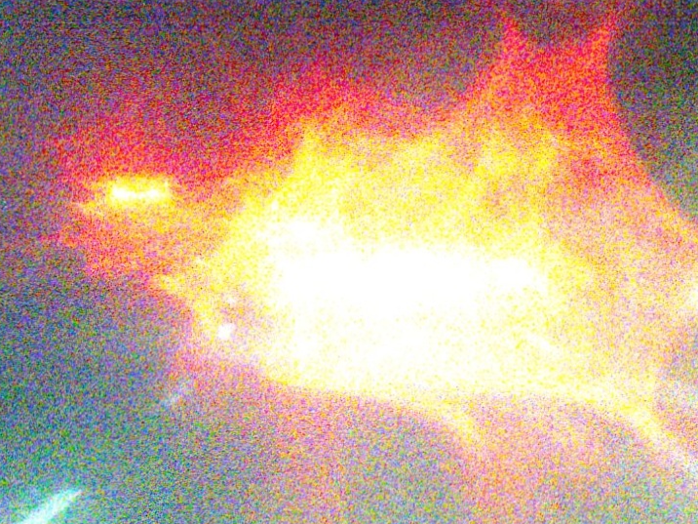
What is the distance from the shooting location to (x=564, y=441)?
2654 centimetres

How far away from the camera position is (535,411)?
2659cm

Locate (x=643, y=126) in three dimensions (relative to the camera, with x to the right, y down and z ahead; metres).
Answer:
(5.45, -2.49, 61.75)

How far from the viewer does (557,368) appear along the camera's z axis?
26.7 meters

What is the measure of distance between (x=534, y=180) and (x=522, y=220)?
1.10 ft

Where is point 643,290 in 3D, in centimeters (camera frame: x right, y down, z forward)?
(235, 23, 2662)

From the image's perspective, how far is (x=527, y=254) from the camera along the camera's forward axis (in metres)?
26.8

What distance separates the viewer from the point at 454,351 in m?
26.7

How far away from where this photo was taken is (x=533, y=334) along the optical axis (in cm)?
2670

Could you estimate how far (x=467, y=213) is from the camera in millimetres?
26647

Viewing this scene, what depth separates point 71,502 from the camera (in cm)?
1742

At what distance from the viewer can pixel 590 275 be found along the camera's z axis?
26730 millimetres

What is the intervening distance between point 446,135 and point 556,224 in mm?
1147

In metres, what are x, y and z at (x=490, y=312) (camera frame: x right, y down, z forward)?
(1.13, 0.40, 26.66)

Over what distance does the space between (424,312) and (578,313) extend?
4.05 ft

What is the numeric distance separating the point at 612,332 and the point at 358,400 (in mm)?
2110

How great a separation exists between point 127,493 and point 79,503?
50cm
